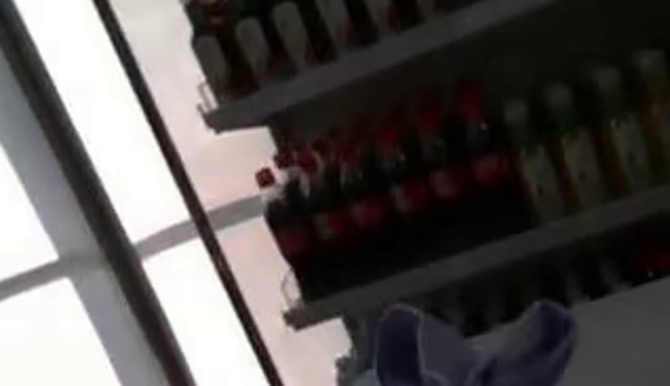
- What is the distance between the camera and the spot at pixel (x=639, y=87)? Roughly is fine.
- 106 cm
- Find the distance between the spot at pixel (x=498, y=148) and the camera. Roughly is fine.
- 110 cm
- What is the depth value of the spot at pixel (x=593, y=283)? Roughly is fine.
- 118 cm
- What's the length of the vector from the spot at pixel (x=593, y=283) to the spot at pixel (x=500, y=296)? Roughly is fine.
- 18 cm
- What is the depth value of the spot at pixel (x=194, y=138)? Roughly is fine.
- 168 cm
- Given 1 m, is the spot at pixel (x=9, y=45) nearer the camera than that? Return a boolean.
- False
